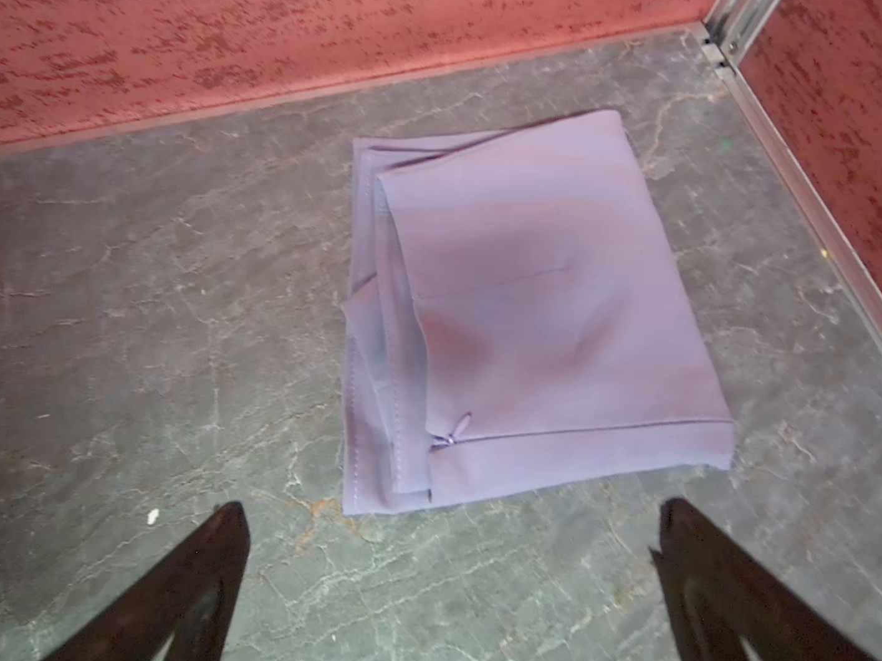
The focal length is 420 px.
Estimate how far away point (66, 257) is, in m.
0.303
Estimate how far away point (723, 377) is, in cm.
26.2
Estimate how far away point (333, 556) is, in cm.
22.9
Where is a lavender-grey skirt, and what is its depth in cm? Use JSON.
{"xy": [535, 313], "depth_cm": 24.4}
